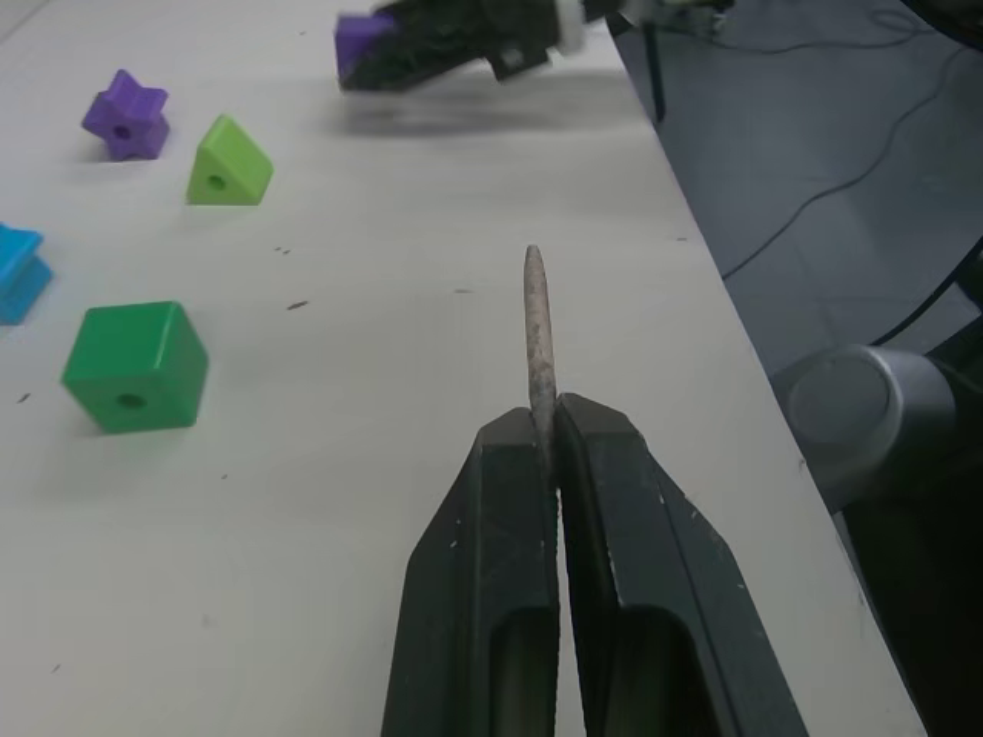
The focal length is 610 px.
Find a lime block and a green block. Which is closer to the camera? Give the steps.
Lime block: pixel (228, 161), depth ≈ 25.9 cm
Green block: pixel (134, 364), depth ≈ 17.4 cm
Comparison: 17.4 < 25.9
Closer to the camera: green block
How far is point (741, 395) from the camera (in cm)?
20.1
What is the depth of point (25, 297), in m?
0.23
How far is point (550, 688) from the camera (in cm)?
6.2
